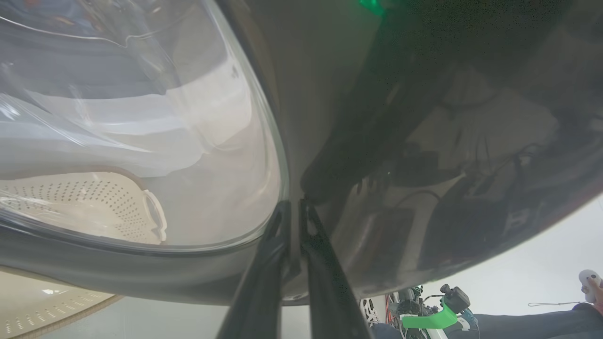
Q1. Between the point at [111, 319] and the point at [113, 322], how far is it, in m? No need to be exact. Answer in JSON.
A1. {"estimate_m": 0.01}

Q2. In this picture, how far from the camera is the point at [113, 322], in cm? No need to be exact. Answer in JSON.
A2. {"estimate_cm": 43}

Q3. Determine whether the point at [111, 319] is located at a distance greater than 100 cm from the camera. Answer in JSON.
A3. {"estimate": false}

